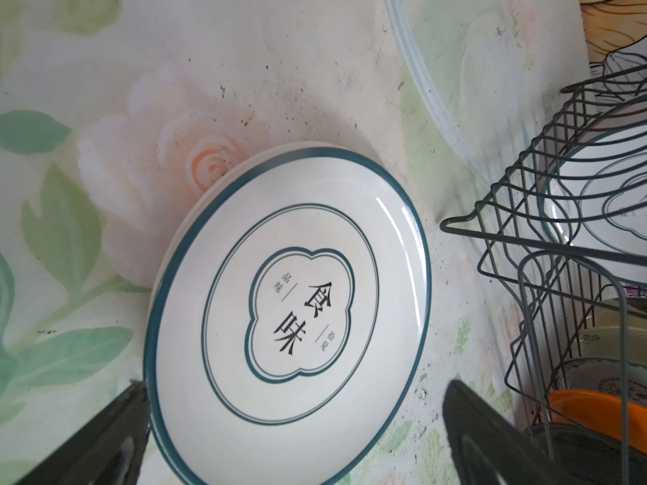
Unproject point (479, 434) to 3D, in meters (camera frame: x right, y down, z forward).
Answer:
(0.041, 0.047, 0.085)

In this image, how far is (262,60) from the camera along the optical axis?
15.6 cm

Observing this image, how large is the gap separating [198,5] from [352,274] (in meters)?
0.155

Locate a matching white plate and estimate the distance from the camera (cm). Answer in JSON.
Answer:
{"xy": [288, 305], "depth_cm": 16.2}

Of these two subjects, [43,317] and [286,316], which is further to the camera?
[286,316]

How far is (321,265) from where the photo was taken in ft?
0.565

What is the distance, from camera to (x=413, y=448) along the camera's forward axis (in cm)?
28.7

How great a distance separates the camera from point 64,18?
0.106 m

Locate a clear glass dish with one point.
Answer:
(427, 89)

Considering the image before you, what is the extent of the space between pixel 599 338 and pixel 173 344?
1.703 feet

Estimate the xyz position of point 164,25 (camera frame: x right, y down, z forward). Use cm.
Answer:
(-7.2, -9.2, 12.7)

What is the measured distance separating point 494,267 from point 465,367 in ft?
0.329

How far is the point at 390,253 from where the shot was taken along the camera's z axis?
195 mm

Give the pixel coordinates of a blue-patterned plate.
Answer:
[635,384]

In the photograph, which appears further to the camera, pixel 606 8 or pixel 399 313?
pixel 606 8

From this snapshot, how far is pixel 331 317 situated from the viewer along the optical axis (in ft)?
0.593

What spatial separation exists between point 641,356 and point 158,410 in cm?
51.7

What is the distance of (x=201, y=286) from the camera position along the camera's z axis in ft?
0.420

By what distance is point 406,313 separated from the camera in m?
0.210

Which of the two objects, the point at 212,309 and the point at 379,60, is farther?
the point at 379,60
